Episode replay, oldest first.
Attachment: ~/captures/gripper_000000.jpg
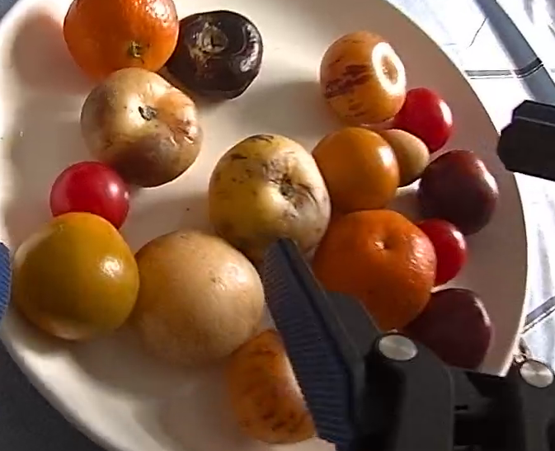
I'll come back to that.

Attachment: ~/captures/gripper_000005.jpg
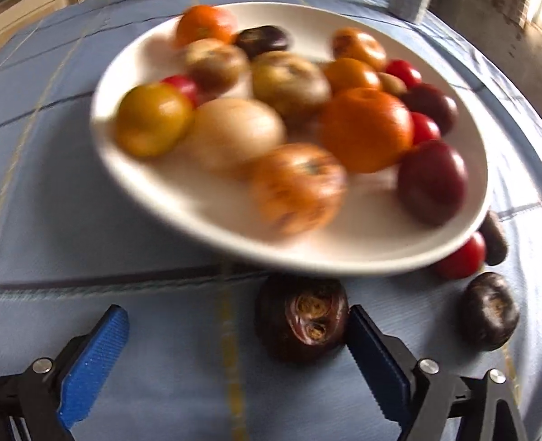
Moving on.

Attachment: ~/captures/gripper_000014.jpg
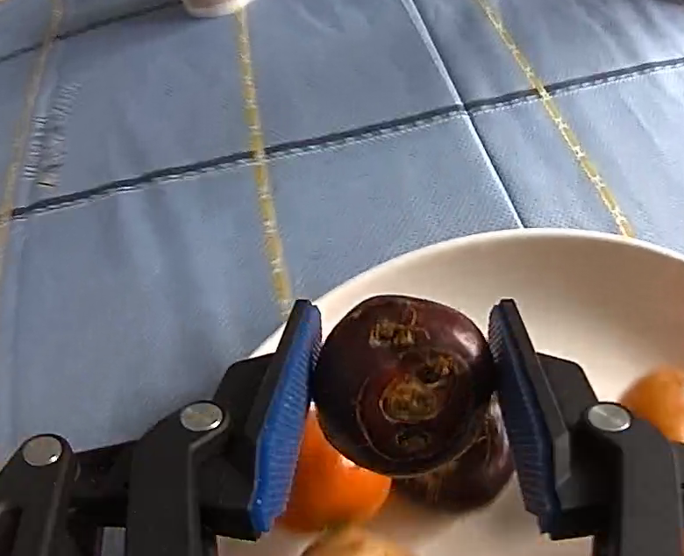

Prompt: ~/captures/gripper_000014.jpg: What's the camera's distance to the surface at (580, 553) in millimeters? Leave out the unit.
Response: 165

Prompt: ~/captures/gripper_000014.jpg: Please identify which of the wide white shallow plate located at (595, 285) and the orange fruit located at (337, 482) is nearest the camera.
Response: orange fruit

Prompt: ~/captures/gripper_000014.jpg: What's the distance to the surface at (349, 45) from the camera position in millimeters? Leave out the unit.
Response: 303

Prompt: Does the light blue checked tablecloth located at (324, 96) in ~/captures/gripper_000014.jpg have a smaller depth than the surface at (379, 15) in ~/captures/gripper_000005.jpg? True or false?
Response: true

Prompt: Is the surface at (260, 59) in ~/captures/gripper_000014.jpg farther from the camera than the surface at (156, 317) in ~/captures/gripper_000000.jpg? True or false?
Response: true

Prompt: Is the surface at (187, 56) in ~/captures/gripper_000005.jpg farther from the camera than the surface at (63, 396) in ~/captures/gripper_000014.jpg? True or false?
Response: false

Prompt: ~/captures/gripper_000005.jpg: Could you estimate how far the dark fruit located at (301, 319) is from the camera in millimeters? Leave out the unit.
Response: 100

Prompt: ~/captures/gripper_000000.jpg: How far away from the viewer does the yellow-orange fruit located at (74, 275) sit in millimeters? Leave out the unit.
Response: 129

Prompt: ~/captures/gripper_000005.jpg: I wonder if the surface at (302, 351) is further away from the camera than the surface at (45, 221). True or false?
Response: false

